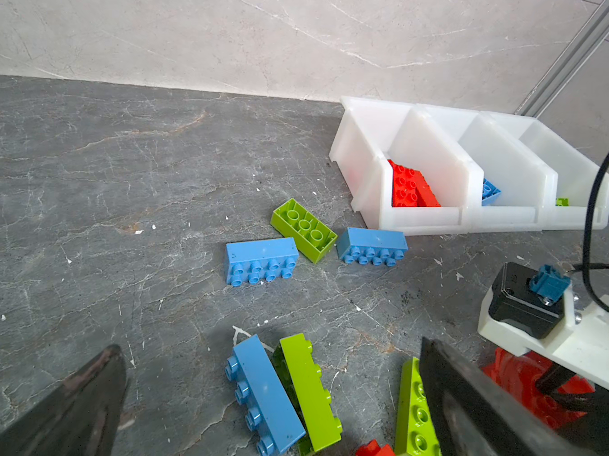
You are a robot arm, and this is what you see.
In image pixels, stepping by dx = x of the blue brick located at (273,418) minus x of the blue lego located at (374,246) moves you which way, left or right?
Left.
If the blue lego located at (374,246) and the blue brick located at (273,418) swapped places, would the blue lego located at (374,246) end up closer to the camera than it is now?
Yes.
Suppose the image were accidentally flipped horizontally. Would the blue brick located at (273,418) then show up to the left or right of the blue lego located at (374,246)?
Right.
